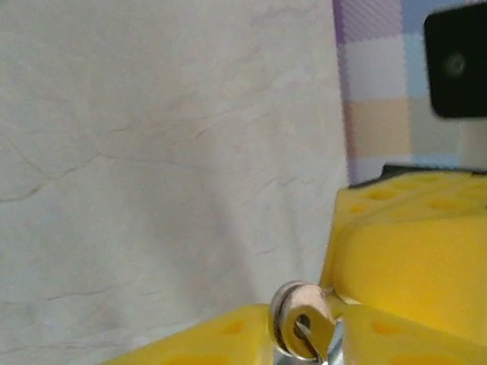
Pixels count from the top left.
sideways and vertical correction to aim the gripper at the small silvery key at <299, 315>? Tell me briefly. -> 2 mm left and 8 mm up, then it's aligned.
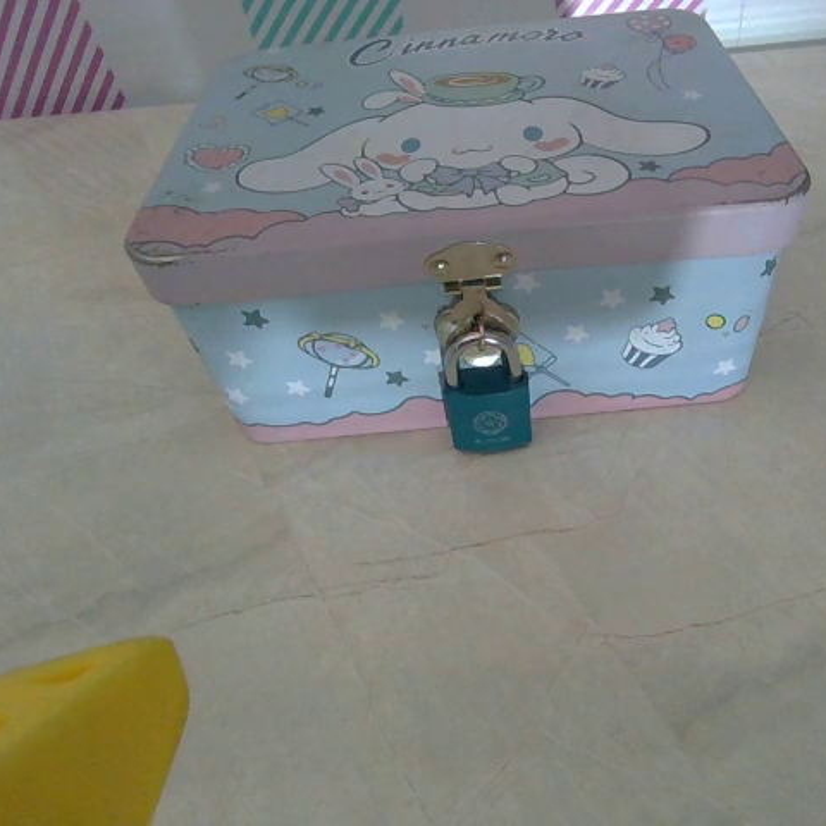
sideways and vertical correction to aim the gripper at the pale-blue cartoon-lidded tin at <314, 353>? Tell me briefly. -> 58 mm left and 3 mm up, then it's aligned.
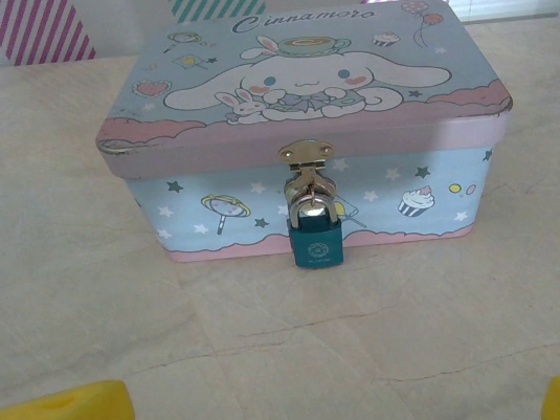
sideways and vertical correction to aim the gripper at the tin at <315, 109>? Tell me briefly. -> 8 mm left and 47 mm up, then it's aligned.
